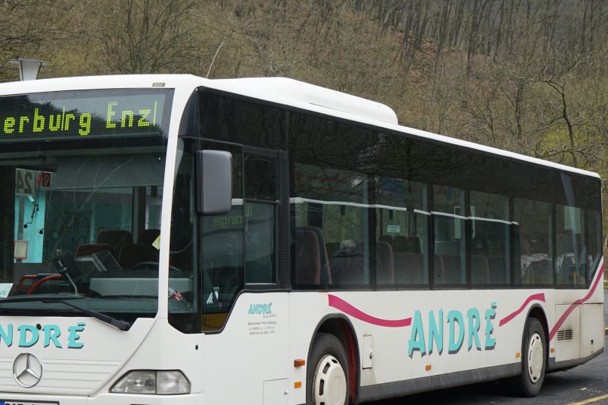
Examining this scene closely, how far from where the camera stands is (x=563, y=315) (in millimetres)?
16999

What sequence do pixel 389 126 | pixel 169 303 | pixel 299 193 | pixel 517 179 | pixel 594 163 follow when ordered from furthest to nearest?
1. pixel 594 163
2. pixel 517 179
3. pixel 389 126
4. pixel 299 193
5. pixel 169 303

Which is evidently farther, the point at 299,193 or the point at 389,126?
the point at 389,126

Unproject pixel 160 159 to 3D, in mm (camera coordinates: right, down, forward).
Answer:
(-1074, -324, 8834)

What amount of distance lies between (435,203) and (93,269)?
528 centimetres

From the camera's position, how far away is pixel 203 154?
28.2 feet

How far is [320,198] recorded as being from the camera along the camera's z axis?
35.1ft

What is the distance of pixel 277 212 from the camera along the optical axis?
392 inches

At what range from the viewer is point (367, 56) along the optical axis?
6041 cm

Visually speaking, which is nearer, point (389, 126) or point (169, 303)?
point (169, 303)

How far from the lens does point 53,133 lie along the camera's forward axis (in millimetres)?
9134

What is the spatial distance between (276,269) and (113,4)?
39717mm

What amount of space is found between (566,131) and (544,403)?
49.6 meters

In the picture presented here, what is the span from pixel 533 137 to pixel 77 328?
4680 centimetres

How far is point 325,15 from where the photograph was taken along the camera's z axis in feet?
224

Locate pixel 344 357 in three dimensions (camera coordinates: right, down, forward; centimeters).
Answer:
(37, 142, 1089)

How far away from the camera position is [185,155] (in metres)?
8.90

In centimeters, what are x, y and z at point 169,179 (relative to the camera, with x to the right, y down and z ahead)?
(-100, -17, 875)

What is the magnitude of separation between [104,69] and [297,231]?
3762 cm

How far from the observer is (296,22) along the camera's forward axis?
216ft

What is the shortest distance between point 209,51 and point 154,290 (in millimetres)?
40161

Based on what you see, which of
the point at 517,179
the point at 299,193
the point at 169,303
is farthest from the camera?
the point at 517,179
